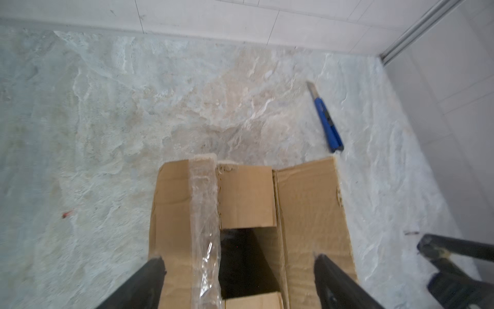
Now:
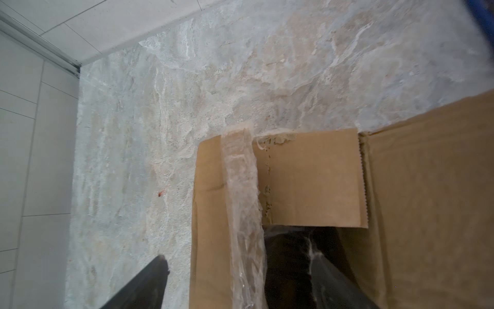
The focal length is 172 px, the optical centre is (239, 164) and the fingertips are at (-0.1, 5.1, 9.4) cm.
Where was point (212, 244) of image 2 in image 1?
[174, 250]
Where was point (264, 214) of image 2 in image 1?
[219, 219]
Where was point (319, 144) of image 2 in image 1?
[252, 175]
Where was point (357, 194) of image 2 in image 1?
[272, 206]
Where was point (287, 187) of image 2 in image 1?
[232, 202]
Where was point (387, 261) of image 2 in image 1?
[285, 244]
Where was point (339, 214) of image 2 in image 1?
[262, 219]
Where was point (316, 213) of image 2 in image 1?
[249, 218]
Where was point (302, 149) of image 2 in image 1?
[242, 176]
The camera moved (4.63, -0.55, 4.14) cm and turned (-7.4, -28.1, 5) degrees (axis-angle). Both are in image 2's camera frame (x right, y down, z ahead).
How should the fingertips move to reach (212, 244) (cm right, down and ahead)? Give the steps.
Same point in image 1: (174, 250)
Lens distortion: small
With the camera's turn undone = (174, 250) rotated by (7.4, 28.1, -5) degrees = (268, 222)
Parallax in x = 268 - 212 = 56 px
Pixels from centre = 268 - 239 = 29 px
Depth = (focal length * move right - pixels from centre * move ahead) / parallax = (172 * 4.63 - 29 * 4.14) / 56 = (796.36 - 120.06) / 56 = 676.3 / 56 = 12.1 cm
Right of the camera ≈ -1.8 cm
Down from the camera ≈ 5.2 cm
From the fingertips = (right, down, depth) - fingertips = (-1.8, 5.2, 12.1) - (-0.1, 5.1, 9.4) = (-1.7, 0.1, 2.7) cm
Between the fingers? no
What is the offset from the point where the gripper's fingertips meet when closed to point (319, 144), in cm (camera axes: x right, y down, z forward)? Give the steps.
Same point in image 1: (252, 175)
Lens distortion: small
With the camera's turn undone = (252, 175) rotated by (7.4, 28.1, -5) degrees = (348, 147)
Parallax in x = 348 - 319 = 29 px
Pixels from centre = 348 - 239 = 109 px
Depth = (focal length * move right - pixels from centre * move ahead) / parallax = (172 * 4.63 - 109 * 4.14) / 29 = (796.36 - 451.26) / 29 = 345.1 / 29 = 11.9 cm
Right of the camera = (x - centre x) * depth / focal length = (319 - 239) * 11.9 / 172 = 5.5 cm
Down from the camera = (y - centre y) * depth / focal length = (144 - 164) * 11.9 / 172 = -1.4 cm
From the fingertips = (right, down, depth) - fingertips = (5.5, -1.4, 11.9) - (-0.1, 5.1, 9.4) = (5.6, -6.5, 2.5) cm
Between the fingers? no
